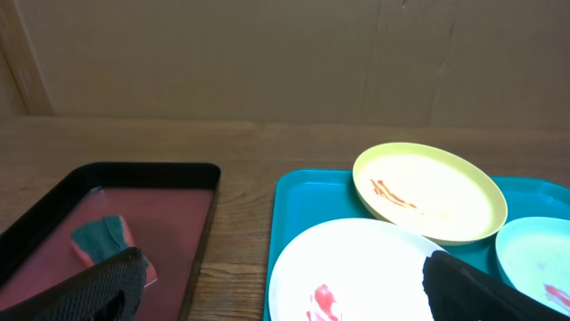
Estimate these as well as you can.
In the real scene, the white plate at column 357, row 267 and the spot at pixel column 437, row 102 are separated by 46.4 centimeters, point to point.
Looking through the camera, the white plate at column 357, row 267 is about 28.9 centimeters away.
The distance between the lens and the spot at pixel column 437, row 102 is 60.7 centimeters.
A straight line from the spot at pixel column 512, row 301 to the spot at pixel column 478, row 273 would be 1.3 centimeters long.
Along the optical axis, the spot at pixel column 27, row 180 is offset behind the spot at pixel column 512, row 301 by 35.2 centimeters.
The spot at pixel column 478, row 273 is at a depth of 7.4 centimeters.
